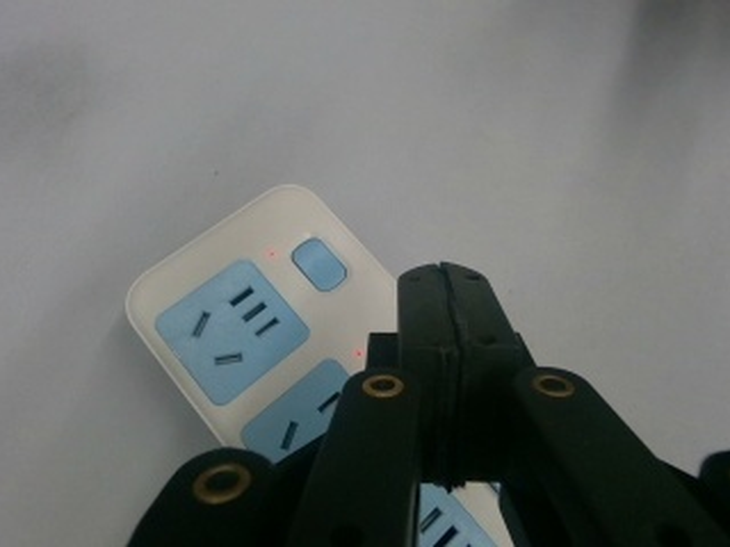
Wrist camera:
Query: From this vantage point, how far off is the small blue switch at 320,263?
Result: Maybe 16.1 centimeters.
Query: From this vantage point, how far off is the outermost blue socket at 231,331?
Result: Maybe 15.1 centimeters.
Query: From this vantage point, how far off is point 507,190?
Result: Maybe 20.9 centimeters.
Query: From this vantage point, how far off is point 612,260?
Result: Maybe 20.0 centimeters.
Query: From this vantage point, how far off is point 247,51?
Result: Maybe 22.8 centimeters.
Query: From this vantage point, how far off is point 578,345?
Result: Maybe 18.6 centimeters.
